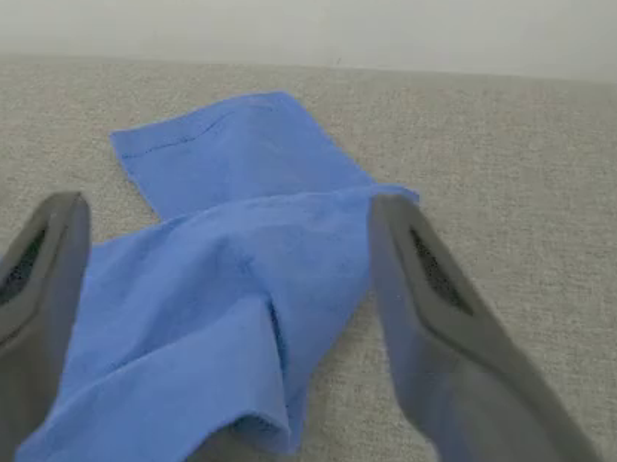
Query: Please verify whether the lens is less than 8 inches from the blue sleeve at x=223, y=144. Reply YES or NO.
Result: NO
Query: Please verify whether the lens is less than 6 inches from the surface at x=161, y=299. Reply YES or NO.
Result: NO
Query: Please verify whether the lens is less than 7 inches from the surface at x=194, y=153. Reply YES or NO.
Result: NO
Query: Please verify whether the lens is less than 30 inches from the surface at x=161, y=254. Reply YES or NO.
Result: YES
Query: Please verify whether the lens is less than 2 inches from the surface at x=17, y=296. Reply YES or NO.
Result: NO
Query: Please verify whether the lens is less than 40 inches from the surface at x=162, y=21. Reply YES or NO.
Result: YES
